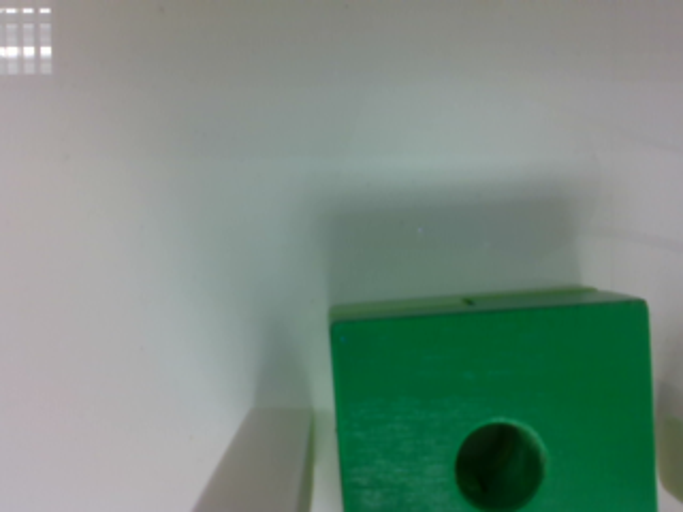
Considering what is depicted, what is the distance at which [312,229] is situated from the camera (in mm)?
148

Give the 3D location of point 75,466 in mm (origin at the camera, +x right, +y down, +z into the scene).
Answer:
(-60, 48, 150)

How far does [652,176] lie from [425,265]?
0.055m

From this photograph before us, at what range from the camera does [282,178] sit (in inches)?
5.79

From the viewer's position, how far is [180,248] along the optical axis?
147 millimetres

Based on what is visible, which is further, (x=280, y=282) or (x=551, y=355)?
(x=280, y=282)

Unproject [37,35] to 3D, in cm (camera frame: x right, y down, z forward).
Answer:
(-6.6, -4.8, 14.4)

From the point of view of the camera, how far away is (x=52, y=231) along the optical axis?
0.146 meters

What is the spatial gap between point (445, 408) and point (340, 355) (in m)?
0.022

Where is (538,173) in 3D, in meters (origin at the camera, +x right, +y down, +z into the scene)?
(0.044, -0.018, 0.149)

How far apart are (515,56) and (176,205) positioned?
3.26 inches

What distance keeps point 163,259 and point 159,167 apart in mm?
20

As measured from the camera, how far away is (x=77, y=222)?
0.480 feet

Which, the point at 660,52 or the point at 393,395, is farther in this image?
the point at 660,52

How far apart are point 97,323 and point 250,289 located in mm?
35

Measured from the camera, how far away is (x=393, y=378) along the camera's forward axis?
123 mm

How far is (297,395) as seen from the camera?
0.150m

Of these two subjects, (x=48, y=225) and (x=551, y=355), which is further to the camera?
(x=48, y=225)

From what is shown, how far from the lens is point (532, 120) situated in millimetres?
148

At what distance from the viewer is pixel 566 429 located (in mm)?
124

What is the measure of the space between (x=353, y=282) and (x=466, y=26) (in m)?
0.062
